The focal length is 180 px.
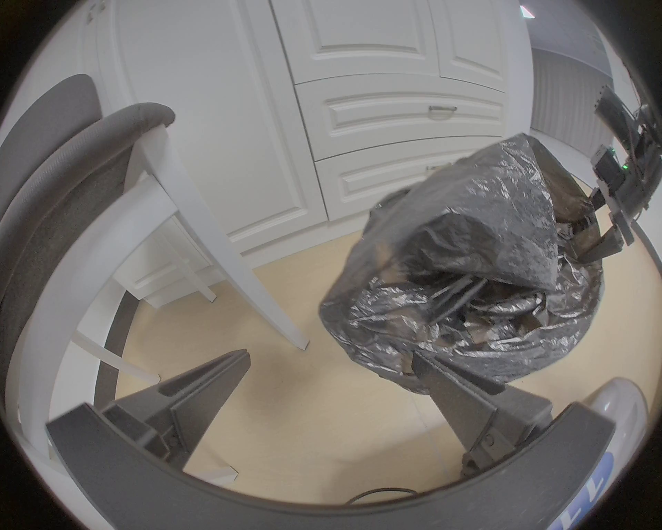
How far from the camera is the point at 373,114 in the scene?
13.49 inches

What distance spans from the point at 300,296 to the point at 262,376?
0.216 metres

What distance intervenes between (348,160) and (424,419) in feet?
1.899

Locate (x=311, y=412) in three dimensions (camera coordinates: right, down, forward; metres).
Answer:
(-0.037, 0.279, 0.280)

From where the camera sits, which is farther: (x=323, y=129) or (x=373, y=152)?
(x=373, y=152)

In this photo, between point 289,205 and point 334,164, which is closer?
point 334,164

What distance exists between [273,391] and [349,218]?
0.504 metres

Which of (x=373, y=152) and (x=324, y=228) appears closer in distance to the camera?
(x=373, y=152)

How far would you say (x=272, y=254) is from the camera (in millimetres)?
560

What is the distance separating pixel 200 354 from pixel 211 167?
48.6 centimetres

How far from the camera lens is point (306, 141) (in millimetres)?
357

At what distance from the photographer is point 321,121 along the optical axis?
0.334 metres

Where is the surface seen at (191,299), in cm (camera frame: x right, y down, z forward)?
(-51.0, 12.3, 54.5)

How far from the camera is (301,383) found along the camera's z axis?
32.2cm

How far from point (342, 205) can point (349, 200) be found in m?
0.025

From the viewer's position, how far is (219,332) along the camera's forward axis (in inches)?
17.27

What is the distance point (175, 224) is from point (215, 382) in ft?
1.690

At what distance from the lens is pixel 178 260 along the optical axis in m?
0.395

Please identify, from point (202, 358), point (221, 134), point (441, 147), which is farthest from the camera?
point (441, 147)

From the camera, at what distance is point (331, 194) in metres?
0.469

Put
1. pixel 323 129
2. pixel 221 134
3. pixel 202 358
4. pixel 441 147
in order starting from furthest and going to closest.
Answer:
pixel 441 147 > pixel 202 358 > pixel 323 129 > pixel 221 134

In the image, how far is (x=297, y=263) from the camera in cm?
55.3

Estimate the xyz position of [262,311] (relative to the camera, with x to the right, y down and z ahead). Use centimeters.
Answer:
(-9.6, 6.4, 23.7)
